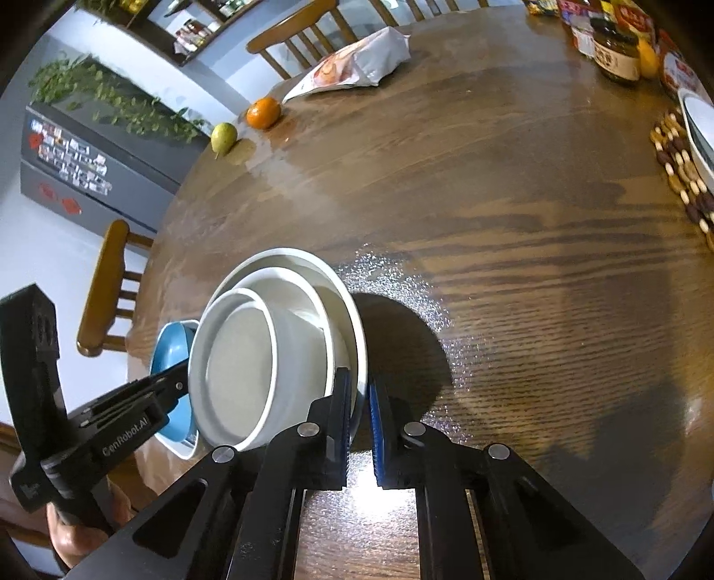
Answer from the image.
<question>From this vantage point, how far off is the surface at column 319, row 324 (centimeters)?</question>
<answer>It's roughly 13.1 cm from the lens.</answer>
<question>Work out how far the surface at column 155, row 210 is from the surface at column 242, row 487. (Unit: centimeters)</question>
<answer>It's about 159.6 cm.</answer>
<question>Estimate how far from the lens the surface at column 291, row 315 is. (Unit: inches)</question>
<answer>Somewhere near 4.8 in.</answer>
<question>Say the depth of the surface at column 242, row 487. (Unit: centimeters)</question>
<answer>About 6.1 cm.</answer>
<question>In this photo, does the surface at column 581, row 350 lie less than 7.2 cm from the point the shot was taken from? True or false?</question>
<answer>false</answer>
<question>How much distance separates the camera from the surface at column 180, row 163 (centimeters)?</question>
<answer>Roughly 107.3 cm.</answer>
